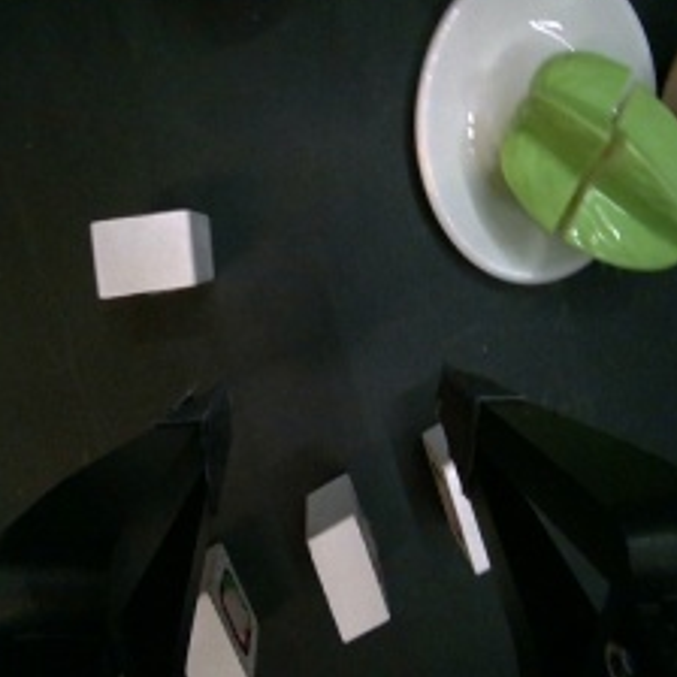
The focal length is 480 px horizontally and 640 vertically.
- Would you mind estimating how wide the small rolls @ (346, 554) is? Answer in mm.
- That'd be about 23 mm.
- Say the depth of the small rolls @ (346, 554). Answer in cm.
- Its depth is about 18.3 cm.
